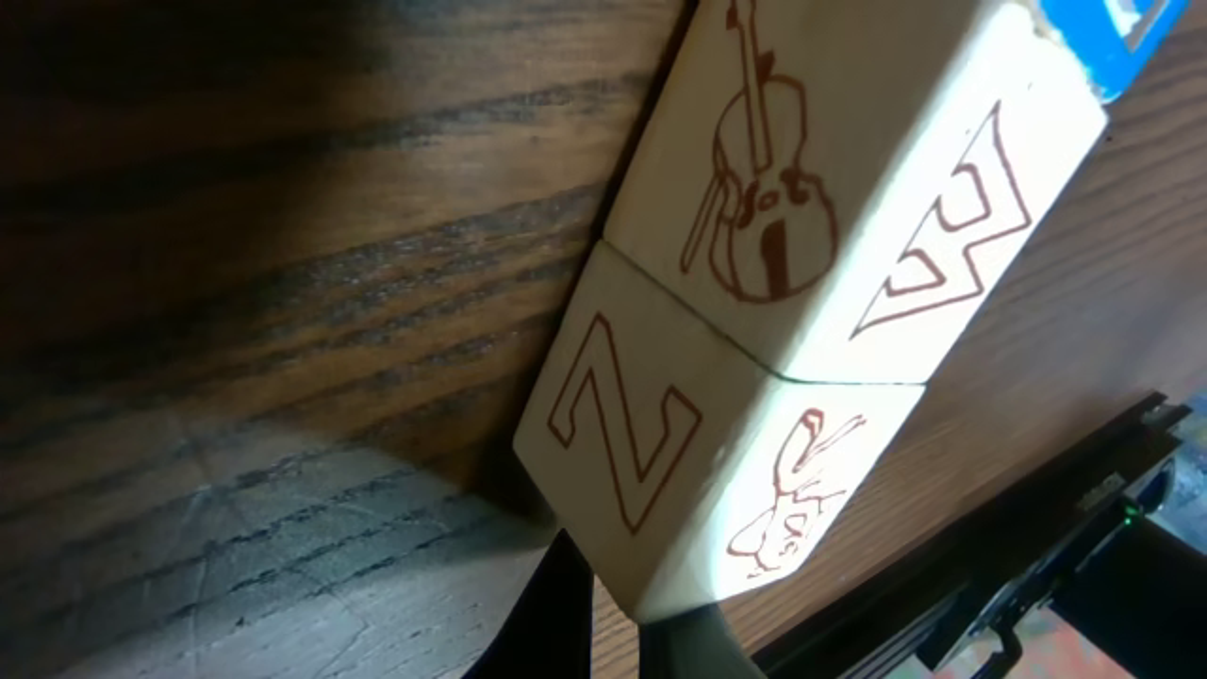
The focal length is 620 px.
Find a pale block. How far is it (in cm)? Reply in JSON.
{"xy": [698, 459], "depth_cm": 5.9}
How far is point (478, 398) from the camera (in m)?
0.07
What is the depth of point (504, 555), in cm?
9.4
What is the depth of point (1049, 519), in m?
0.27
